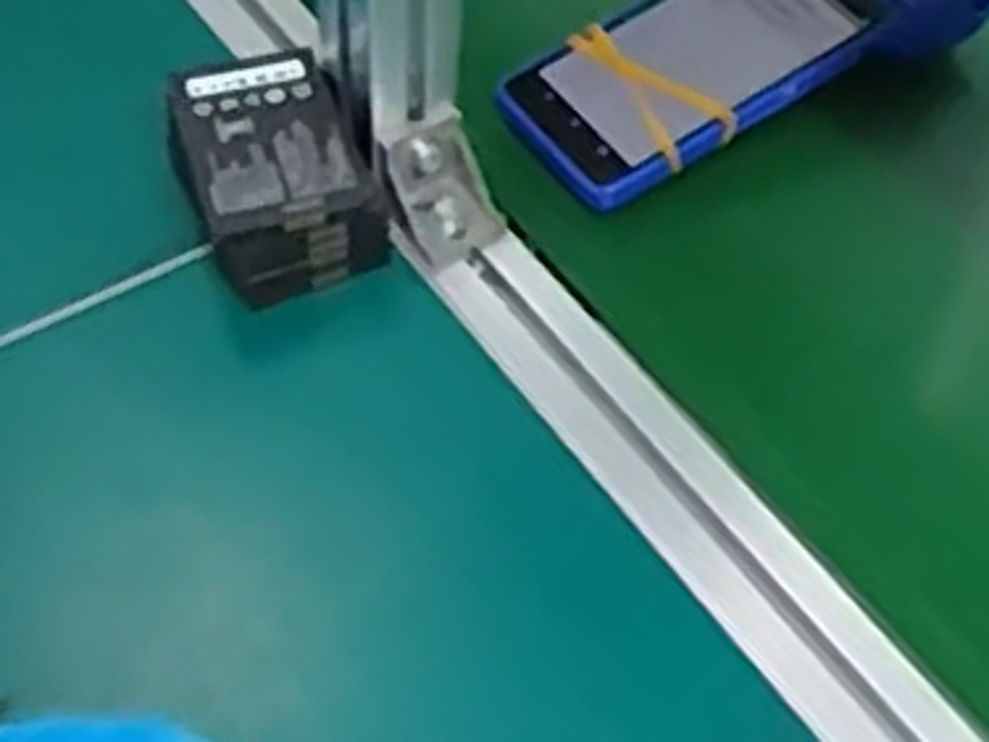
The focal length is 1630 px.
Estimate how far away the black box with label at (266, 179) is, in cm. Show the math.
Opposite edges: (225, 62), (326, 286)
Physical size ≈ 9.4 cm
Apparent size = sqrt((326 - 225)^2 + (286 - 62)^2) = 246 px
Depth = focal length * physical size / apparent size = 1630 * 9.4 / 246 = 62.3 cm
